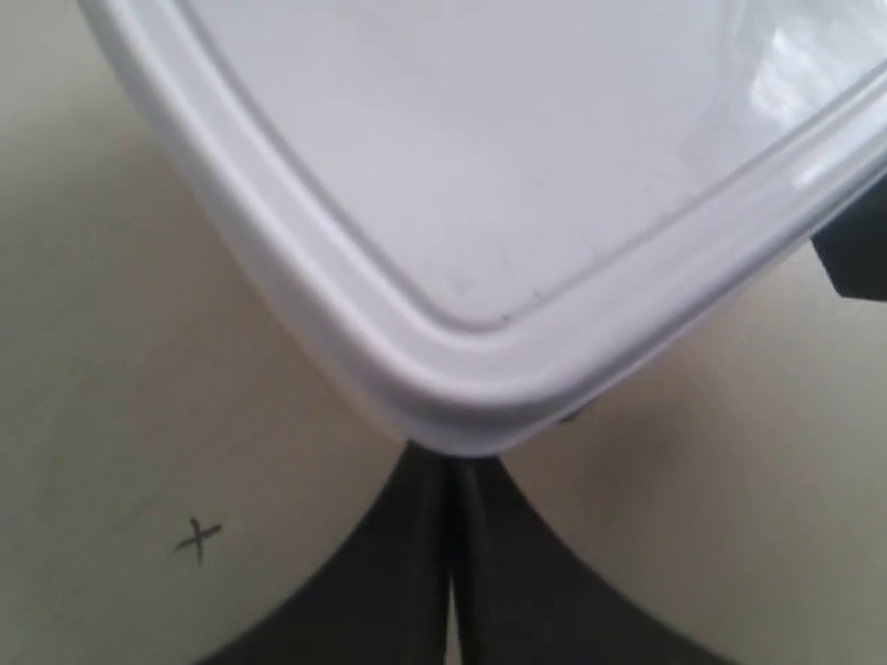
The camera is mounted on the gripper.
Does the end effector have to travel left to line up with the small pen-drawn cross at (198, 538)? yes
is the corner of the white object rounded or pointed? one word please rounded
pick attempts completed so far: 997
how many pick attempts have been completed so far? 997 pick attempts have been completed so far.
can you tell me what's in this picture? a white, shiny lid or tray with a raised rim and rounded corner is seen close up above a plain beige surface, with dark gripper fingers below it and a small dark cross mark on the surface.
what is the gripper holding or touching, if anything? it seems to be holding the corner of a white, rimmed object that looks like a lid or tray.
